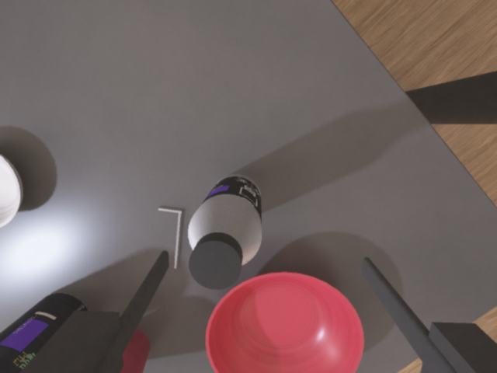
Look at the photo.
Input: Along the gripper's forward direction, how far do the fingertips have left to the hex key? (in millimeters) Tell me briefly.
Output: 164 mm ahead.
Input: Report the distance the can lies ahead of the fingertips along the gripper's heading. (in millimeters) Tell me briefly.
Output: Something like 108 mm.
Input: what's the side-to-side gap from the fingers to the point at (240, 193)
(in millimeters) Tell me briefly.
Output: Just about 15 mm to the left.
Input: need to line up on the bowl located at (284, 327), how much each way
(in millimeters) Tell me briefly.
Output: Approximately 33 mm to the right and 170 mm down.
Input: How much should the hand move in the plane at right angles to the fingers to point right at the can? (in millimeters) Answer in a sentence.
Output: You'd go 217 mm to the left and 133 mm down.
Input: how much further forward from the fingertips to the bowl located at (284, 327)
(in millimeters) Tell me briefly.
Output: Something like 156 mm.
